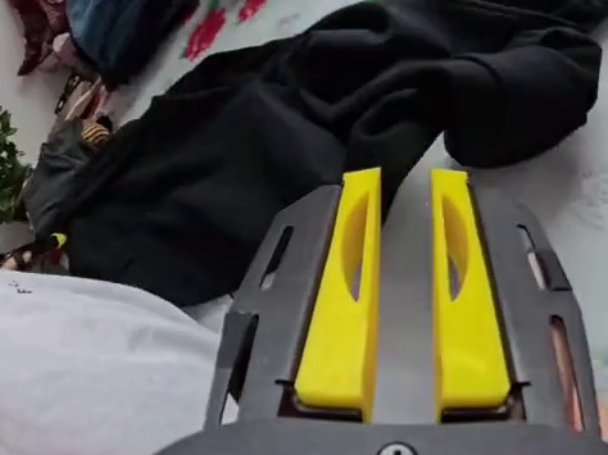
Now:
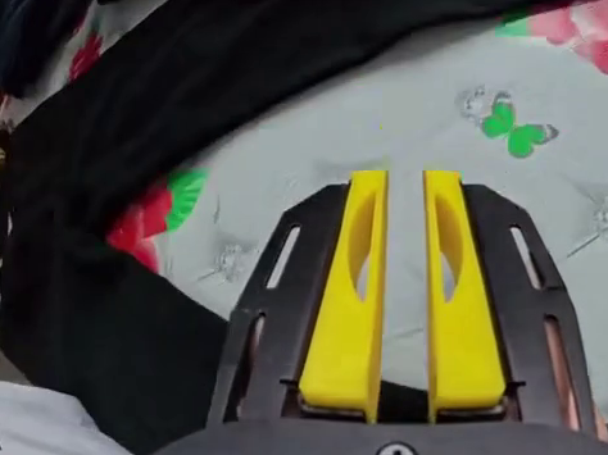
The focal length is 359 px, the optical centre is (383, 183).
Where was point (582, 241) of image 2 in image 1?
out of view
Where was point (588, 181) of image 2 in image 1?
out of view
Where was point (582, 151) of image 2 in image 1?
out of view
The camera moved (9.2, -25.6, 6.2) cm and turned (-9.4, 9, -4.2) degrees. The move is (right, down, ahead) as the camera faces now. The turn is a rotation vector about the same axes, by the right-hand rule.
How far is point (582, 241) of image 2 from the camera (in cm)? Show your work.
In image 1: out of view, so can't triangulate
Depth by eye ≈ 21.5 cm
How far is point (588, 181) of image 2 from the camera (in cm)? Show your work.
In image 1: out of view, so can't triangulate
Depth by eye ≈ 22.1 cm
